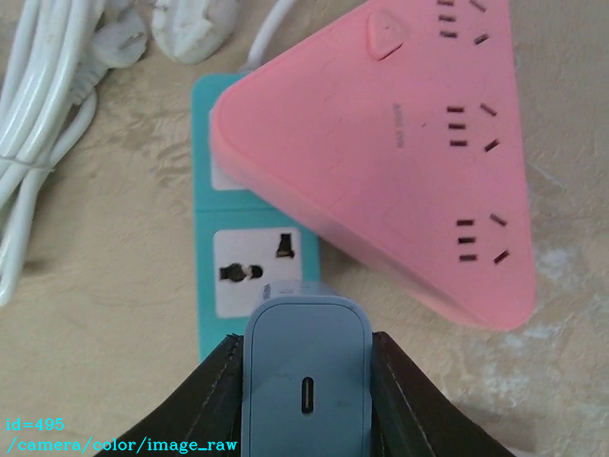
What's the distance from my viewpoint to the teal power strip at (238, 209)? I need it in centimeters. 14.6
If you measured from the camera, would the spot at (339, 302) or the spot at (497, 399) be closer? spot at (339, 302)
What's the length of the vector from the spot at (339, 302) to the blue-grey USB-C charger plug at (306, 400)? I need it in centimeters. 2.2
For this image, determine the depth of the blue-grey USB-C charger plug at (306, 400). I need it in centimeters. 7.9
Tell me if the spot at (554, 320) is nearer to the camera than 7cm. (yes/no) no
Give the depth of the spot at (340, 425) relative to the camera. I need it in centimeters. 7.9
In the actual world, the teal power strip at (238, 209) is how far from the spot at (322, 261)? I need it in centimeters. 5.2
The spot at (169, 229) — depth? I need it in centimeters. 19.2
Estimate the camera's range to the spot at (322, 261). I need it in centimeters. 17.8
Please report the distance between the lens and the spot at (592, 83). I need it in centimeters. 16.5
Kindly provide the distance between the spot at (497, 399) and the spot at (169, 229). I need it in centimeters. 17.4
